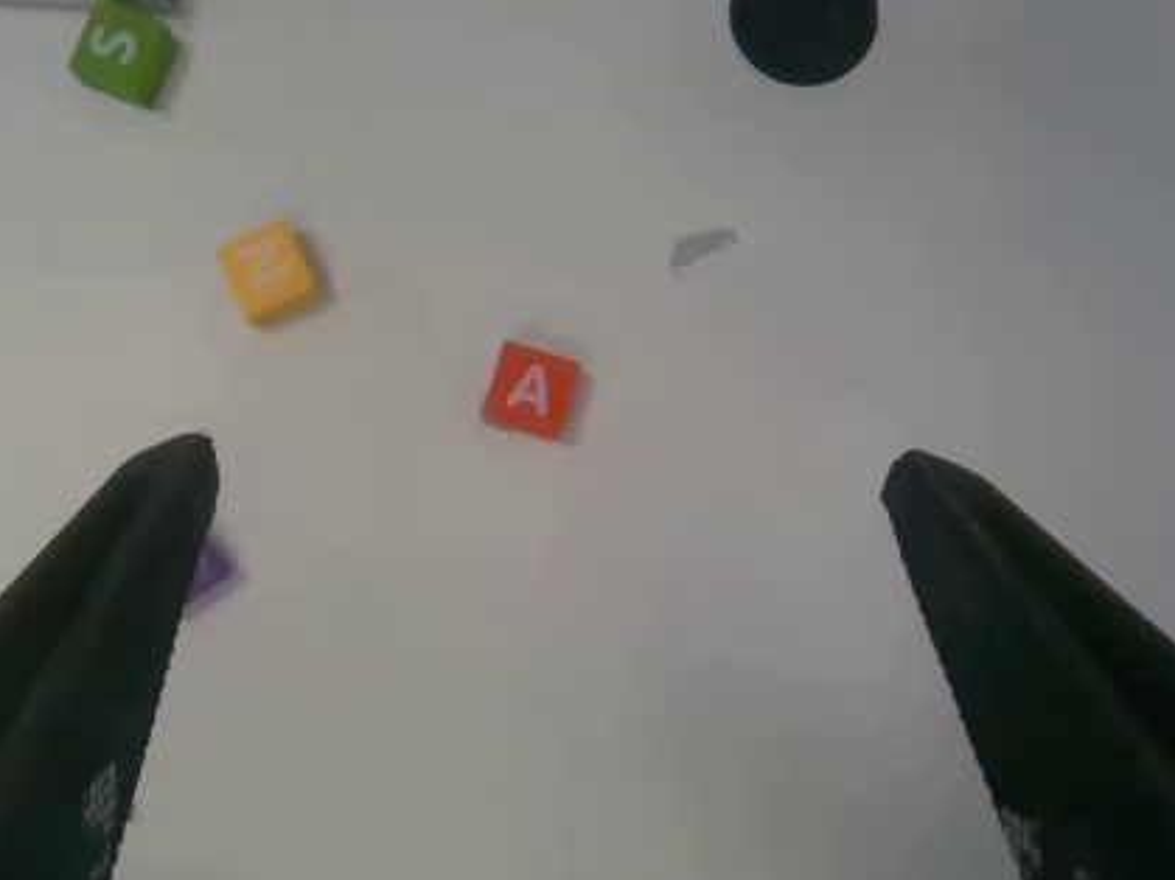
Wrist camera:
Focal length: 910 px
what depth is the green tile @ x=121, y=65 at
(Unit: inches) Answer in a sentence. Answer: I'd estimate 13.4 inches.
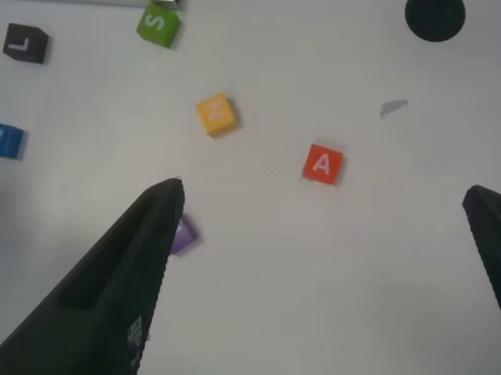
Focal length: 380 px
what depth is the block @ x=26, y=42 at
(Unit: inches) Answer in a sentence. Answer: I'd estimate 13.9 inches.
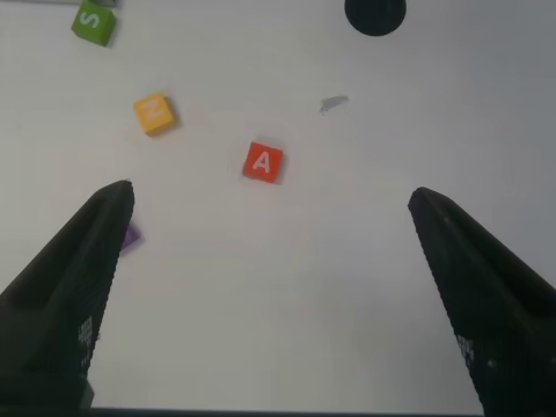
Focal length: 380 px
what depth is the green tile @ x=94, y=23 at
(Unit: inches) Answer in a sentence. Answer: I'd estimate 13.4 inches.
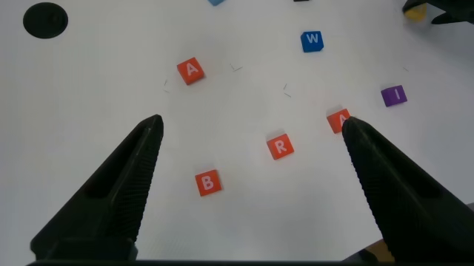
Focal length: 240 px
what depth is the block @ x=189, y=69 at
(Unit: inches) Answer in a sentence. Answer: I'd estimate 13.6 inches.
